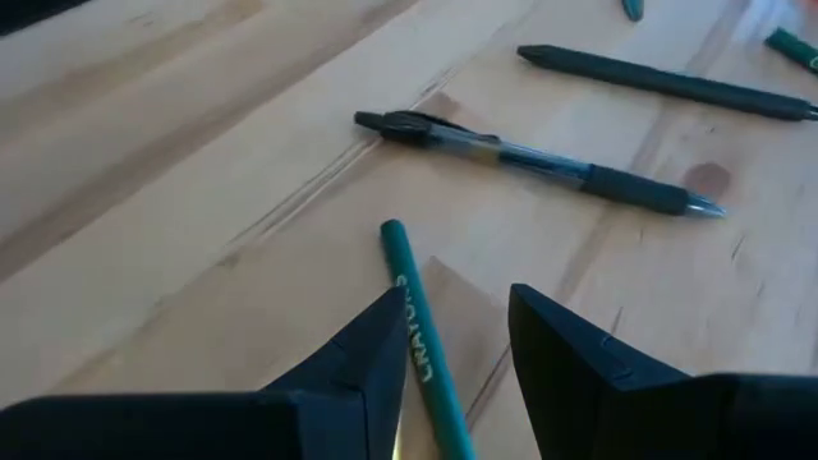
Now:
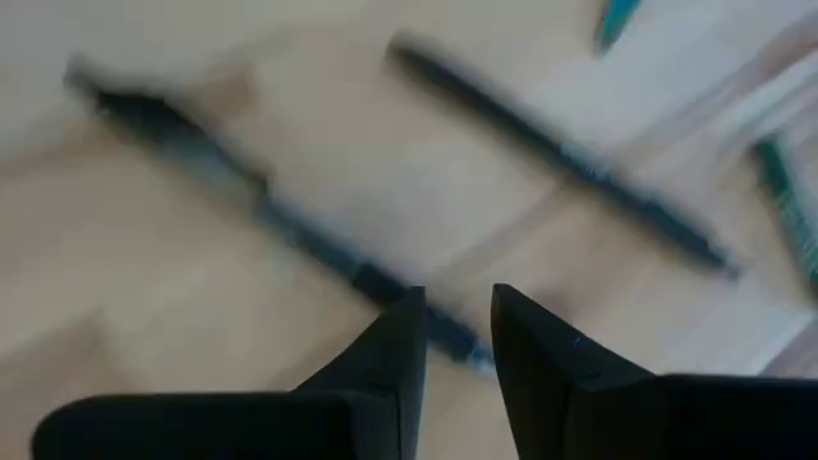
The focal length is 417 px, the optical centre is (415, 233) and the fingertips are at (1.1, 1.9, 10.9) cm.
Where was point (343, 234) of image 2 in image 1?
[556, 160]
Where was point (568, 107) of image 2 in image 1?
[638, 56]
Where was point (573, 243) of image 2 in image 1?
[697, 132]
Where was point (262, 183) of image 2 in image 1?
[496, 138]
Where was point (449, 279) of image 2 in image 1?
[638, 171]
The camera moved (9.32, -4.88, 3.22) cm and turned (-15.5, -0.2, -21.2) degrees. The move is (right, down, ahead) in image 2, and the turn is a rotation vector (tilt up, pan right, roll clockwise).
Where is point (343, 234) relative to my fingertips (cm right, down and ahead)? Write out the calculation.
Same point in image 1: (556, 160)
Lens distortion: small
Corrected for the turn = (556, 160) rotated by (15.5, 0.2, 21.2) degrees = (607, 101)
Parallax in x = 607 - 343 = 264 px
Pixels from centre = 607 - 415 = 192 px
Depth = (focal length * move right - pixels from centre * move ahead) / parallax = (417 * 9.32 - 192 * 3.22) / 264 = (3886.44 - 618.24) / 264 = 3268.2 / 264 = 12.4 cm
Right of the camera = (x - centre x) * depth / focal length = (343 - 415) * 12.4 / 417 = -2.1 cm
Down from the camera = (y - centre y) * depth / focal length = (234 - 233) * 12.4 / 417 = 0.0 cm
From the fingertips = (right, down, depth) - fingertips = (-2.1, 0.0, 12.4) - (1.1, 1.9, 10.9) = (-3.2, -1.9, 1.5) cm
Between the fingers? no
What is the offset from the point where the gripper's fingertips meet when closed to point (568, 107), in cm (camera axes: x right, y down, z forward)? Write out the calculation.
Same point in image 1: (638, 56)
Lens distortion: small
Corrected for the turn = (638, 56) rotated by (15.5, 0.2, 21.2) degrees = (749, 19)
Parallax in x = 749 - 568 = 181 px
Pixels from centre = 749 - 415 = 334 px
Depth = (focal length * move right - pixels from centre * move ahead) / parallax = (417 * 9.32 - 334 * 3.22) / 181 = (3886.44 - 1075.48) / 181 = 2810.96 / 181 = 15.5 cm
Right of the camera = (x - centre x) * depth / focal length = (568 - 415) * 15.5 / 417 = 5.7 cm
Down from the camera = (y - centre y) * depth / focal length = (107 - 233) * 15.5 / 417 = -4.7 cm
From the fingertips = (right, down, depth) - fingertips = (5.7, -4.7, 15.5) - (1.1, 1.9, 10.9) = (4.6, -6.6, 4.6) cm
Between the fingers? no
